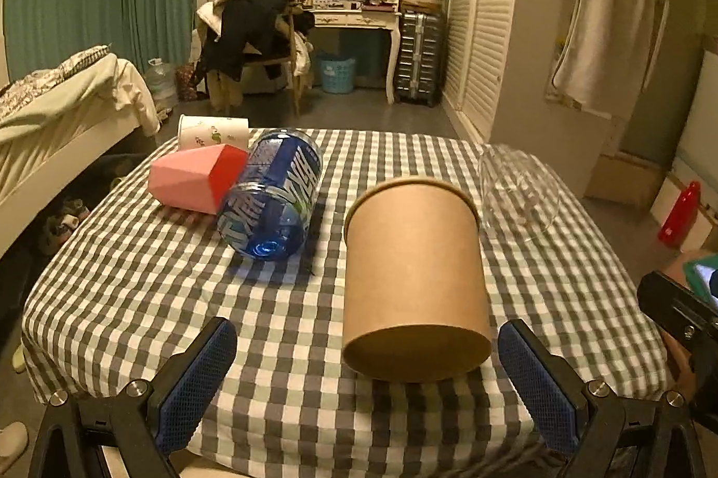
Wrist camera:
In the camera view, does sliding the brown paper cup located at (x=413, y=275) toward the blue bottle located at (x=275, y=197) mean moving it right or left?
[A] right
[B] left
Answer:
[B]
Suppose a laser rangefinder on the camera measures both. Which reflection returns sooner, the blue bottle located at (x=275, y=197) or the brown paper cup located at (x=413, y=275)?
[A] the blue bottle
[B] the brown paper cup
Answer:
[B]
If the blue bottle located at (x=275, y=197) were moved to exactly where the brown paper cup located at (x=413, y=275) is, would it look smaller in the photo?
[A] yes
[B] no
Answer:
[B]
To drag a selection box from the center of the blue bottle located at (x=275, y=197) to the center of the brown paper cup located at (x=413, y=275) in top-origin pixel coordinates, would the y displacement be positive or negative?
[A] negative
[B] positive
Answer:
[B]
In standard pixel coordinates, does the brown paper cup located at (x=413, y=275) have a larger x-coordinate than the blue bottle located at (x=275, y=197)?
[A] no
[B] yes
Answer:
[B]
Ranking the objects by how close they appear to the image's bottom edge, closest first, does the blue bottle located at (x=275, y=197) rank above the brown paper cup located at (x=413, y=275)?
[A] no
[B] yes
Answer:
[A]
